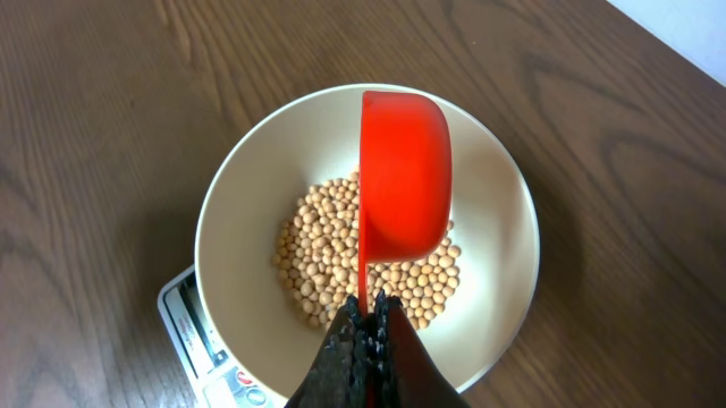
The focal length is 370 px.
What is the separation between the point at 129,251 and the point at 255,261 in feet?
0.469

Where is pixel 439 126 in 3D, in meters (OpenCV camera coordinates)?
(0.025, -0.023, 0.113)

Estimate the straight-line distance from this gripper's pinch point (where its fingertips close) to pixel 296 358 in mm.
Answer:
110

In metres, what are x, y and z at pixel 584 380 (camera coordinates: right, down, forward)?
(0.146, 0.115, 0.236)

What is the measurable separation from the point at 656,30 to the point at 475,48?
0.151 metres

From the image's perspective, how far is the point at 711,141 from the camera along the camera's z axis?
11.06 inches

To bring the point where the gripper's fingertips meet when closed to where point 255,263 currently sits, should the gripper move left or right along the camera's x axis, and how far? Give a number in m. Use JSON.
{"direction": "left", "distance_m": 0.063}

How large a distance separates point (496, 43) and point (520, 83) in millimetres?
47

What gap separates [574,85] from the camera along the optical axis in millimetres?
309

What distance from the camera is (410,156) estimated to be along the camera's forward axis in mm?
105

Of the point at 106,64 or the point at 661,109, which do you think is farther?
the point at 106,64

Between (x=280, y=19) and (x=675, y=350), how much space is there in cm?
41.8

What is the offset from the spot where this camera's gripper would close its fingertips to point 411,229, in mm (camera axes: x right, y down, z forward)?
(15, -27, 11)

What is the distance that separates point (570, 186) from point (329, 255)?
19.2cm

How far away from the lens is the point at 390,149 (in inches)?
4.15

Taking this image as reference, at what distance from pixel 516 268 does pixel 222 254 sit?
0.150 meters

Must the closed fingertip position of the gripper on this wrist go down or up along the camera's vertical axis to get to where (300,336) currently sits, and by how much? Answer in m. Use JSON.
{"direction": "down", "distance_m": 0.042}

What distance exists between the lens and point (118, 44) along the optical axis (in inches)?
14.78

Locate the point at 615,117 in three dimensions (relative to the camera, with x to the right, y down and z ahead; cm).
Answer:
(20.7, -6.9, 29.6)

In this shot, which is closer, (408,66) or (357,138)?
(357,138)

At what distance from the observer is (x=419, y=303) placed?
0.221m

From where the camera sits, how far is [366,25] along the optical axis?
35.3 cm

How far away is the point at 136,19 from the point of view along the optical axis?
1.266 ft

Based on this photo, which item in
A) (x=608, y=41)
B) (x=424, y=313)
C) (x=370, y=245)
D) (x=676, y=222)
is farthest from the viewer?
(x=608, y=41)

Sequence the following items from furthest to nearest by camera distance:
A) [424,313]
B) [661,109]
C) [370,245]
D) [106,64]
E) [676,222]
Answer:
1. [106,64]
2. [661,109]
3. [676,222]
4. [424,313]
5. [370,245]

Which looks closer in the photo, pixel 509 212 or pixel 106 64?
pixel 509 212

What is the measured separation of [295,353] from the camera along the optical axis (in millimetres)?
195
